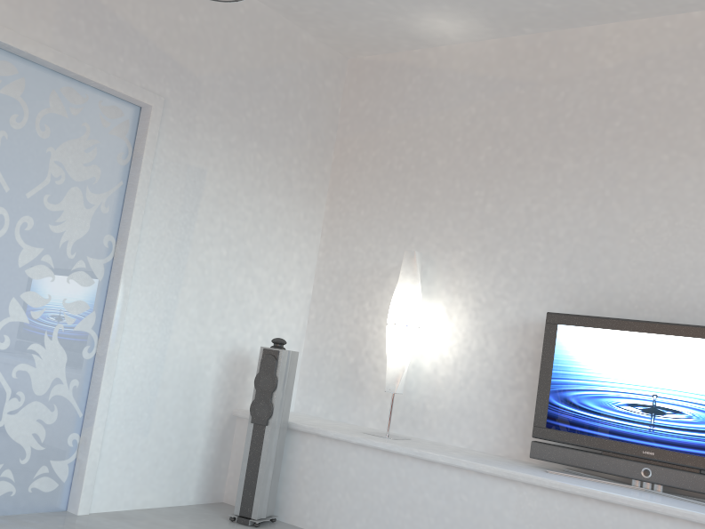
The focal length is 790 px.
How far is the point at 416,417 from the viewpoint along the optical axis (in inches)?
213

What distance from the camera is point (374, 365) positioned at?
225 inches

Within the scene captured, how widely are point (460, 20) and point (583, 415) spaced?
275 centimetres

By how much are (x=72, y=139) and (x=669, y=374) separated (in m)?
3.60

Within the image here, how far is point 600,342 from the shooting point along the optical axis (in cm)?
450

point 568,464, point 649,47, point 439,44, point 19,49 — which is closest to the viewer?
point 19,49

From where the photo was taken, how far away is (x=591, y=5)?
489cm

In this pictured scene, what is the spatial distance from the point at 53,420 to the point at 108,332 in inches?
22.8

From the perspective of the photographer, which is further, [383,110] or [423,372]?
[383,110]

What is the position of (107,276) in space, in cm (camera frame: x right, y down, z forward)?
(-148, 7, 481)

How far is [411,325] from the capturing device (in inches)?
204

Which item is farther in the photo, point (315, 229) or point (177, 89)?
point (315, 229)

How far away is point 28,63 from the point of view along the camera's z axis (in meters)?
4.35

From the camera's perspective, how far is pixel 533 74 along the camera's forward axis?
5353mm

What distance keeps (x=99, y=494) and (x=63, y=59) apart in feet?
8.30

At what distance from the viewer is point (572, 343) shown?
4601 millimetres

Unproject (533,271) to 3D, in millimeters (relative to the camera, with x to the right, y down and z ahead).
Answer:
(1177, 46, 5092)

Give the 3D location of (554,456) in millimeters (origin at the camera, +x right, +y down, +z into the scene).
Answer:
(1168, 1112, 4538)

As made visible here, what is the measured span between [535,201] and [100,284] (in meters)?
2.80

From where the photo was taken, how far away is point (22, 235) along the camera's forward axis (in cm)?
437

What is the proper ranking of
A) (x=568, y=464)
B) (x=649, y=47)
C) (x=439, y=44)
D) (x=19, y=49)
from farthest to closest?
(x=439, y=44)
(x=649, y=47)
(x=568, y=464)
(x=19, y=49)

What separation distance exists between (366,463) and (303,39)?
10.4ft

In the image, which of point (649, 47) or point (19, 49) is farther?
point (649, 47)
